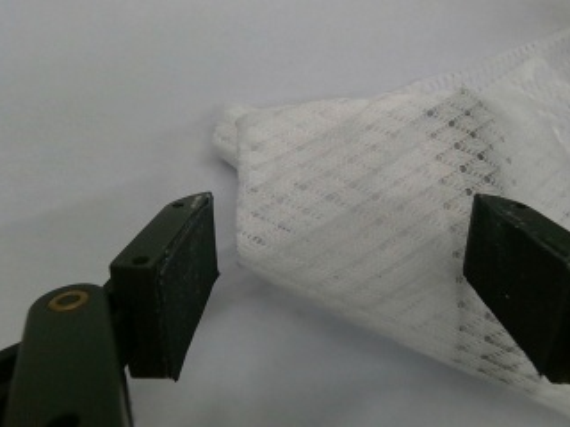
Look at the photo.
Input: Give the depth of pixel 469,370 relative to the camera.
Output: 0.144 meters or so.
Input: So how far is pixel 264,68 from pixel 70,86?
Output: About 0.078 meters.
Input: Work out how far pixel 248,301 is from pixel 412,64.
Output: Close to 0.148 meters.
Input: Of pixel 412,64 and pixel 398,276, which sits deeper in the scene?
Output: The farther one is pixel 412,64.
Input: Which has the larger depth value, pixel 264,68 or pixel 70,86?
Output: It's pixel 264,68.
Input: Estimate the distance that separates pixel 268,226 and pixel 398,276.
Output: Roughly 0.051 meters in a straight line.
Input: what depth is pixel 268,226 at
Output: 0.142 meters.
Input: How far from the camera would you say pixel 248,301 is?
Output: Roughly 0.136 meters from the viewpoint.
